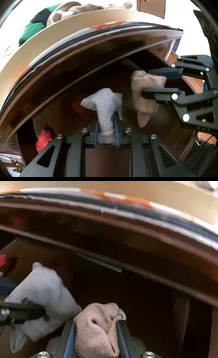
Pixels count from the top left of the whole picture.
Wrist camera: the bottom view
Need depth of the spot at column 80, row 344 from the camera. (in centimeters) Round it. 9 centimeters
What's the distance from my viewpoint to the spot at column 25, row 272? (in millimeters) 249 millimeters
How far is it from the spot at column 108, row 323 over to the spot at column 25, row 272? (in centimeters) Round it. 20 centimeters
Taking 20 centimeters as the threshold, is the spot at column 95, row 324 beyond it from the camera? no
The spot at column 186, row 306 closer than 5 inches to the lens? no
